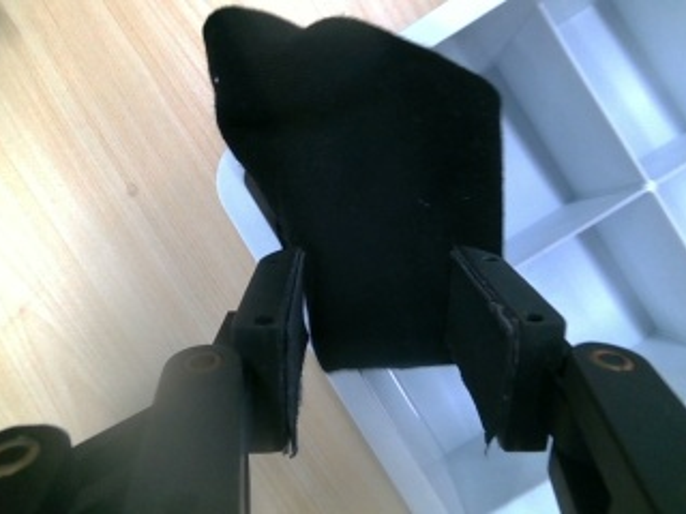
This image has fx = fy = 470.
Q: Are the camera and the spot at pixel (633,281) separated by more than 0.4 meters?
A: No.
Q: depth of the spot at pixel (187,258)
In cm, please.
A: 22.4 centimeters.
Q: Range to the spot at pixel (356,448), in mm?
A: 227 millimeters.
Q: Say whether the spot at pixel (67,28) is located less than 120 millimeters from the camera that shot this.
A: No.
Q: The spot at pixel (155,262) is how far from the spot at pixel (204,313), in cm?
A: 3.5 centimeters.
